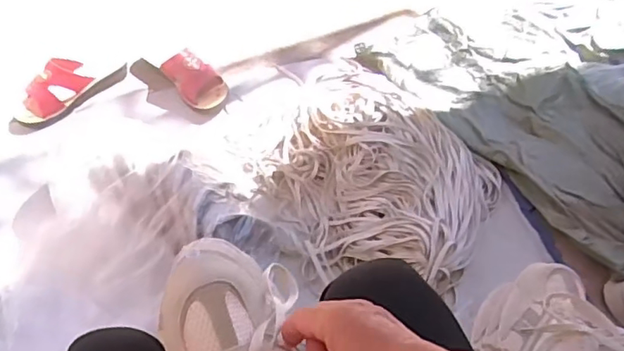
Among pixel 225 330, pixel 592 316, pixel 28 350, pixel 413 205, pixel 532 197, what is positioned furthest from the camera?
pixel 532 197

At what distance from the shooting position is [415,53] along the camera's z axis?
118.0 cm

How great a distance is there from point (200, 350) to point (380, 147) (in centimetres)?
60.8

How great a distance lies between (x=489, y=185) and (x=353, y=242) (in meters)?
0.281

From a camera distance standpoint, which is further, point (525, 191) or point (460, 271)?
point (525, 191)

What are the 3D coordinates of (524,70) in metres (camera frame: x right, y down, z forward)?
(0.433, -0.213, 1.146)

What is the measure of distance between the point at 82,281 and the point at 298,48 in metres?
0.669

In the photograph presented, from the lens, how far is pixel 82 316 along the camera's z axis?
780mm

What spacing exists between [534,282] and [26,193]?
830mm

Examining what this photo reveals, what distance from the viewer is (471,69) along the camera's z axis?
1.181 metres

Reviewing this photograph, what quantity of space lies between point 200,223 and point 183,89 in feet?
1.311

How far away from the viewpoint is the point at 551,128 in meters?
1.072

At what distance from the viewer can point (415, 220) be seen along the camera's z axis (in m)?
0.852

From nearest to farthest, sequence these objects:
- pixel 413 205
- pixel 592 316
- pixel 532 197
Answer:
pixel 592 316
pixel 413 205
pixel 532 197

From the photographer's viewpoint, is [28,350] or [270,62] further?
[270,62]

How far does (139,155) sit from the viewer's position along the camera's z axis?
3.388 feet

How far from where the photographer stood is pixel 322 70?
117.4cm

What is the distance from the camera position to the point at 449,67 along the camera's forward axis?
1.179m

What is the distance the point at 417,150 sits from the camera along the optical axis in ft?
3.144

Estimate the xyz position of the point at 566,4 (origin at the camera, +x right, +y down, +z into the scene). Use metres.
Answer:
(0.584, -0.392, 1.289)

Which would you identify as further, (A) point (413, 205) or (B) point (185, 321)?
(A) point (413, 205)

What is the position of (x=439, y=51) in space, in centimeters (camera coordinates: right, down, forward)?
(27.4, -26.5, 120.4)

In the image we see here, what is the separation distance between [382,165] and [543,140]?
1.139ft
